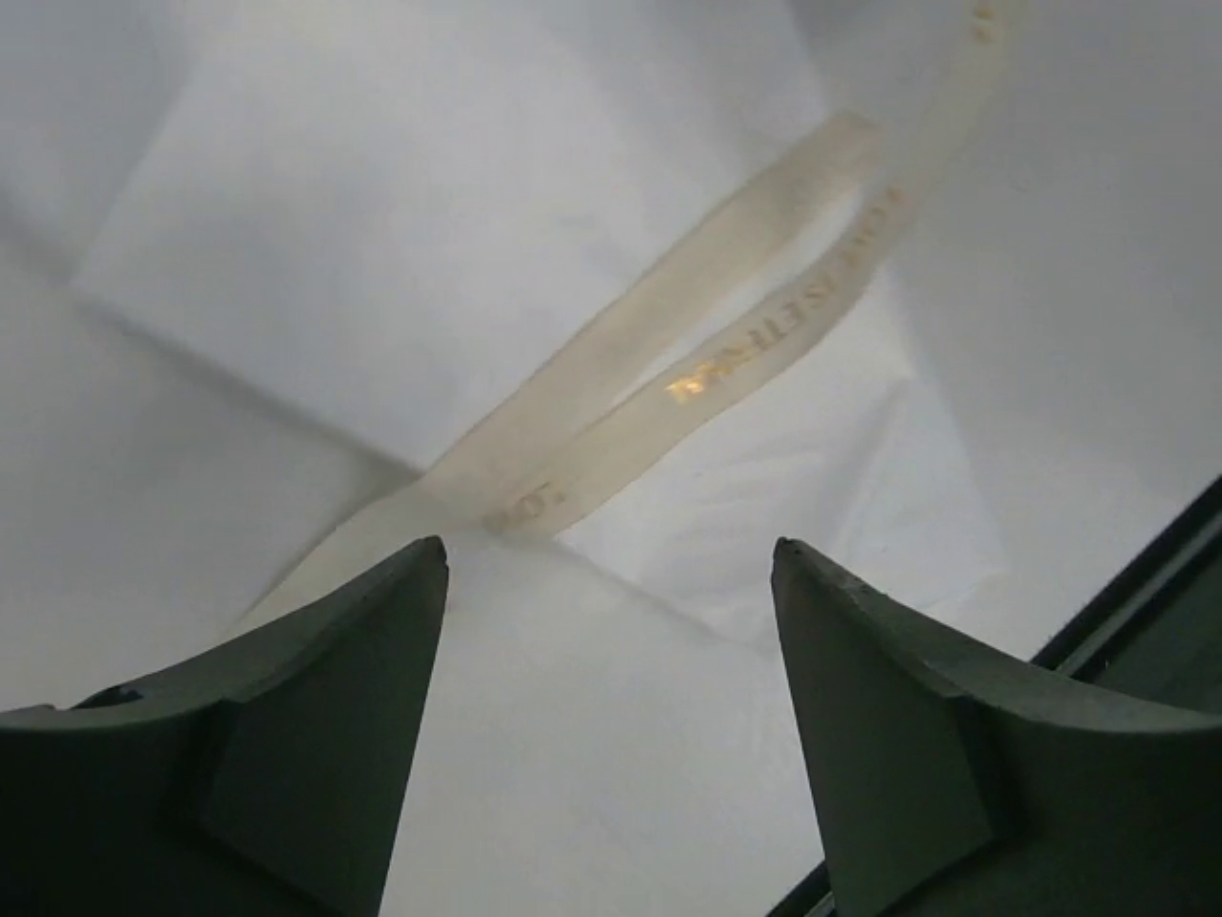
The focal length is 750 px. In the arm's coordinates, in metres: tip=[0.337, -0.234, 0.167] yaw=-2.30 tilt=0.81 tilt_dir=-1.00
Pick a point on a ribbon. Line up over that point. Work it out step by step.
Ribbon: at (707, 363)
Going straight down, the gripper lands at: (499, 480)
Error right in the picture ≈ 0.083 m
Error up in the picture ≈ 0.043 m
Picture right, in the arm's axes = (cos(yaw), sin(yaw)) = (cos(-2.30), sin(-2.30)) = (-0.666, -0.746)
Picture up, in the arm's axes = (-sin(yaw), cos(yaw)) = (0.746, -0.666)
Move = error right × picture right + error up × picture up = 0.083 × (-0.666, -0.746) + 0.043 × (0.746, -0.666) = (-0.023, -0.091) m
Target = tip + move = (0.337, -0.234) + (-0.023, -0.091) = (0.314, -0.325) m
Distance to move = √((-0.023)² + (-0.091)²) = 0.094 m
Lined up to begin with (within 0.02 m)? 0.094 ≥ 0.02, so no
